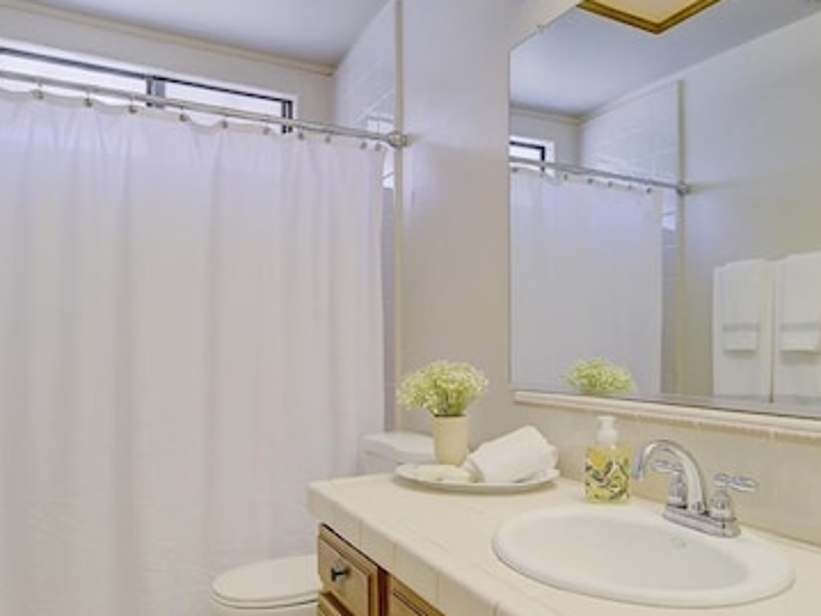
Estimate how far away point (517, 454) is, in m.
1.46
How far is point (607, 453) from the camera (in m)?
1.30
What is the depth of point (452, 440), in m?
1.62
